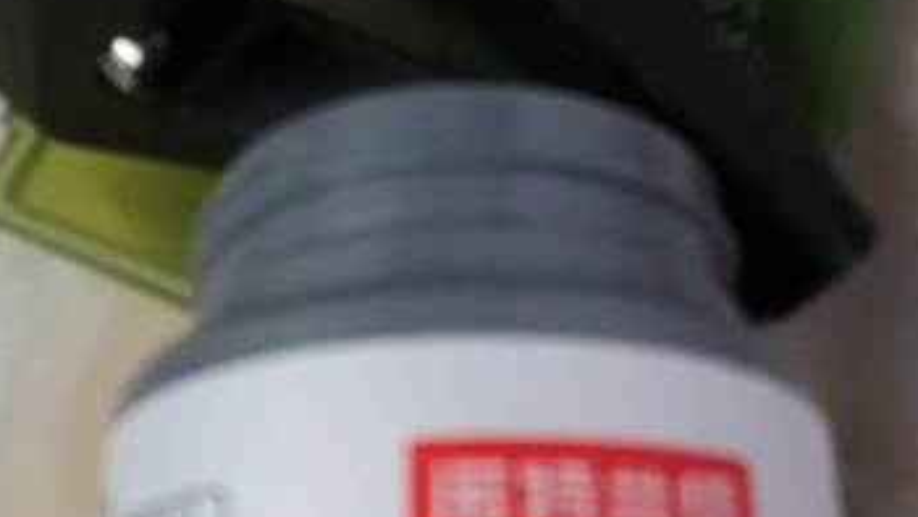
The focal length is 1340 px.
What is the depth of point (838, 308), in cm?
14.1
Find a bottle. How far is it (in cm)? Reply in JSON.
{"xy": [470, 484], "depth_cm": 6.7}
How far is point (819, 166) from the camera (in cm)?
10.6
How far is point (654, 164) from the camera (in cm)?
9.1
